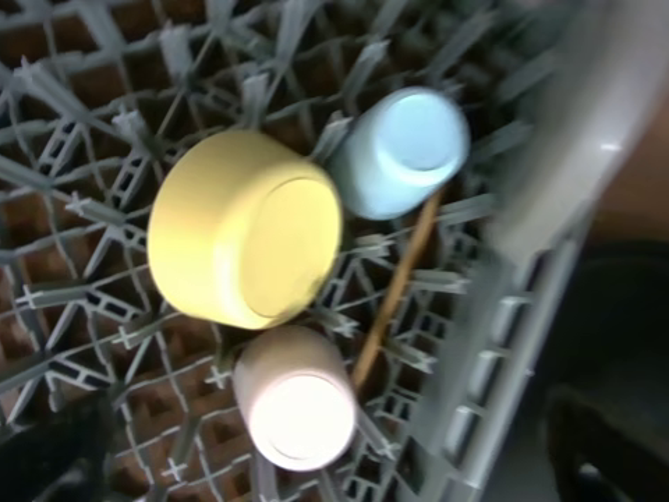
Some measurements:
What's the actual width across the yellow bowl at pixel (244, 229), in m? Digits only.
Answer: 0.111
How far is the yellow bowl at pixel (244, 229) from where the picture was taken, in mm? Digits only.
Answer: 219
